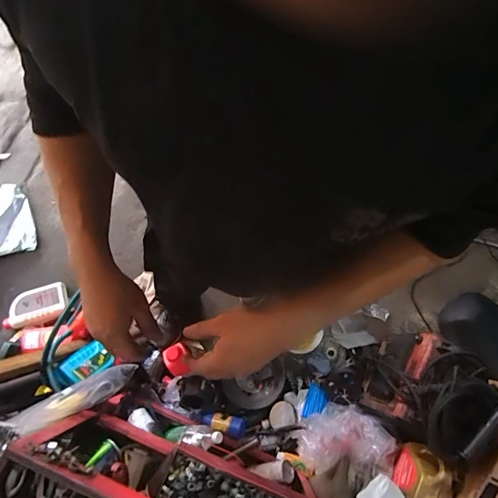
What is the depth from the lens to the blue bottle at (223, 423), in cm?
125.4
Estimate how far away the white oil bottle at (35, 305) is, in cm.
136.4
